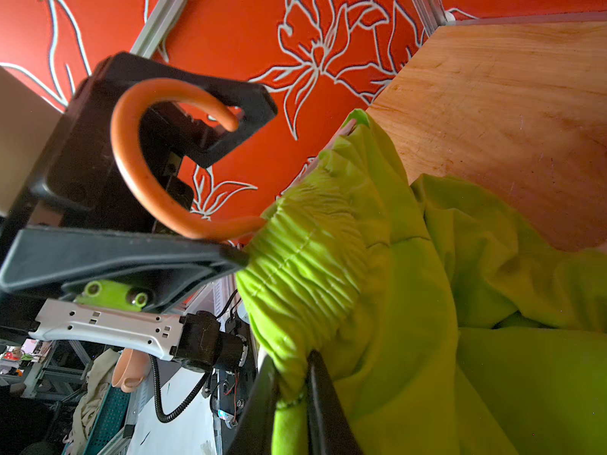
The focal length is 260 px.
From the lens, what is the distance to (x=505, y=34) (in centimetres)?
44.5

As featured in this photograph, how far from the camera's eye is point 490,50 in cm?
45.2

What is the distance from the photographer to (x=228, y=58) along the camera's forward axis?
1.722 ft

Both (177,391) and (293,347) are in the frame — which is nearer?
(293,347)

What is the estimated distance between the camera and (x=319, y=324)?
9.3cm

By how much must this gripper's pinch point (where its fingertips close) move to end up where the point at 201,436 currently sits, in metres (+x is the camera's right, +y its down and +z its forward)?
(-0.201, 0.342, 0.414)

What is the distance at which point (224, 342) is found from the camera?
19.21 inches

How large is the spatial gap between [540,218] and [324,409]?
350mm

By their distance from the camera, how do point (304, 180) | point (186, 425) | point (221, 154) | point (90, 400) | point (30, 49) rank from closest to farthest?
point (304, 180), point (221, 154), point (30, 49), point (186, 425), point (90, 400)

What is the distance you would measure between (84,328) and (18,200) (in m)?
0.360

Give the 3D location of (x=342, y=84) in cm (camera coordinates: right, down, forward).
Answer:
(9.6, -33.2, 62.9)

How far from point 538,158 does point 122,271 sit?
437mm

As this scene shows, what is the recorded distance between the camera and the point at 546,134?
33.1 centimetres

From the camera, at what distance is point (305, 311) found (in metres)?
0.092

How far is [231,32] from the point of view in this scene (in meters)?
0.504

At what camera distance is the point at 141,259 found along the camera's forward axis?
0.085m

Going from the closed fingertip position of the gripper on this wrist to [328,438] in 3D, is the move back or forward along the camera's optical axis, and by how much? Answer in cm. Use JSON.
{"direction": "back", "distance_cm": 3.6}

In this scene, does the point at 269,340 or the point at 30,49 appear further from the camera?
the point at 30,49

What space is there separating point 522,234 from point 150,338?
0.507 metres

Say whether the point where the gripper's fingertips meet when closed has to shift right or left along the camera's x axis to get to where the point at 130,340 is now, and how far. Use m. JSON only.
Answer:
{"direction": "left", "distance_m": 0.268}

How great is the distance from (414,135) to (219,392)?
60.6cm

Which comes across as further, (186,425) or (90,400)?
(90,400)

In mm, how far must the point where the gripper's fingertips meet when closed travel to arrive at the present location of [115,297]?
81

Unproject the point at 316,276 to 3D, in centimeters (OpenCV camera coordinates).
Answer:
(0.5, 1.6, 9.4)

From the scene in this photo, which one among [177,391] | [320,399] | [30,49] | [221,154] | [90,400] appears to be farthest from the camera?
[90,400]

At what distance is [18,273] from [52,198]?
0.101ft

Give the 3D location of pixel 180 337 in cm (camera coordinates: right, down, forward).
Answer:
(-21.1, 17.4, 42.8)
